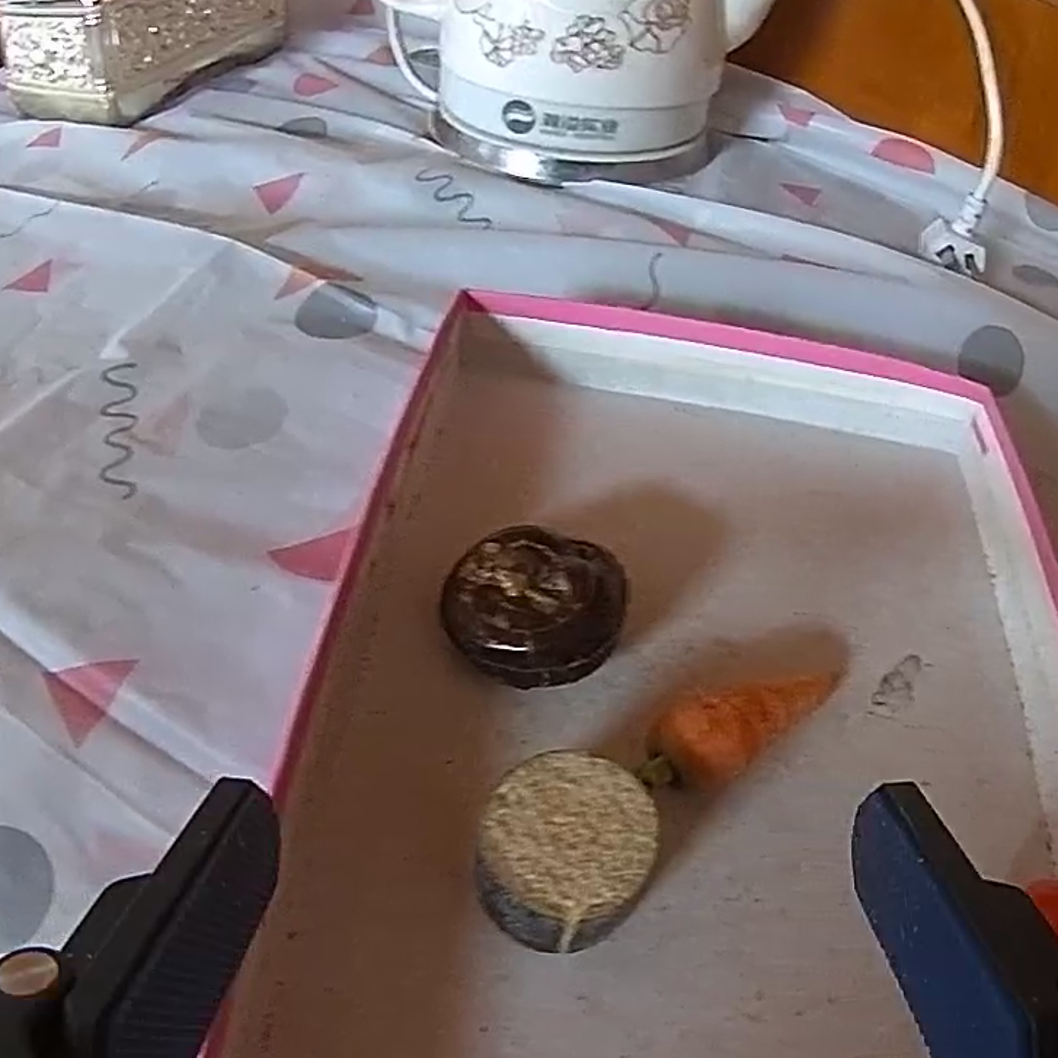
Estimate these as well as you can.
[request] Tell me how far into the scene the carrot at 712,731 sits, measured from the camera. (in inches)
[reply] approximately 7.3 inches
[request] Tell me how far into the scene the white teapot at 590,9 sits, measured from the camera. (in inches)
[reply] approximately 13.7 inches
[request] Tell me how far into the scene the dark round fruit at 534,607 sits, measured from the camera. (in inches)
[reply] approximately 7.9 inches
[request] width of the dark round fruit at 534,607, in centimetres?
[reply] approximately 4.2 centimetres
